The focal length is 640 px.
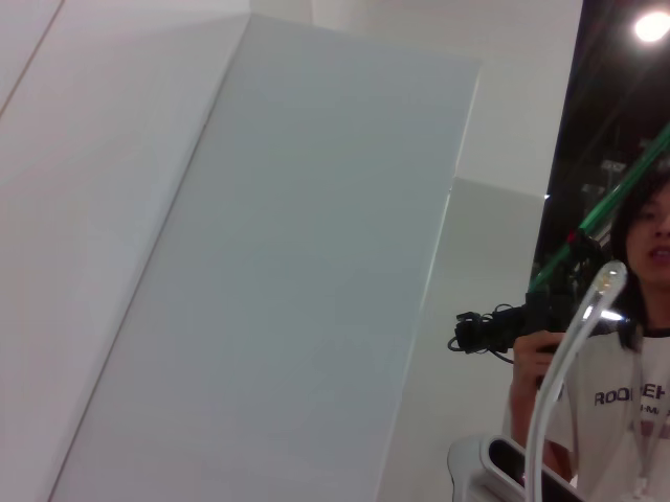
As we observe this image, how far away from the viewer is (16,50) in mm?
550

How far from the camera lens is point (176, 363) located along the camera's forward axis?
0.86 meters

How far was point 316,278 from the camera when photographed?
2.949 feet

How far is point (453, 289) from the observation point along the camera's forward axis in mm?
1868

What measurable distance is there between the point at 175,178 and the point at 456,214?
118.8 cm

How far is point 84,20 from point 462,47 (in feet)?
5.83

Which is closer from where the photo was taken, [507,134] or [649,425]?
[649,425]

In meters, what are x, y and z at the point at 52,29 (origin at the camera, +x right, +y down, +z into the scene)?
(-0.252, -0.206, 0.591)

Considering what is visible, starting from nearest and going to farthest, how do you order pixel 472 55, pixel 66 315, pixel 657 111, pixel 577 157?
pixel 66 315 → pixel 472 55 → pixel 657 111 → pixel 577 157

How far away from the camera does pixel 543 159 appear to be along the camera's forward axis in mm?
2028

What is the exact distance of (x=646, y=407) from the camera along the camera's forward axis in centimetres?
98.6

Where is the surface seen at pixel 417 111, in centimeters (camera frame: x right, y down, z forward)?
(13.9, -22.3, 99.6)

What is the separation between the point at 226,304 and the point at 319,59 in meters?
0.43

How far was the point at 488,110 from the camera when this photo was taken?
2098 millimetres

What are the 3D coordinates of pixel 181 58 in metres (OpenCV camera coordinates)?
(-0.198, -0.266, 0.869)

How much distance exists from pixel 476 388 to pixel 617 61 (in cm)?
273.4

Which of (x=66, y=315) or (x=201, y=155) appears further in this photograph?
(x=201, y=155)

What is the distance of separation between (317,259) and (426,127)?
275mm

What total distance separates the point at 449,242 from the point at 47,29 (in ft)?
4.87

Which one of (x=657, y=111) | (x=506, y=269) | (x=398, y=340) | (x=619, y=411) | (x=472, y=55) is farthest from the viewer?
(x=657, y=111)

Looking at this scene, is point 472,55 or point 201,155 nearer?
point 201,155

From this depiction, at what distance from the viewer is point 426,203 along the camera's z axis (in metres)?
0.94

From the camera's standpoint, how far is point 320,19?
1664 millimetres
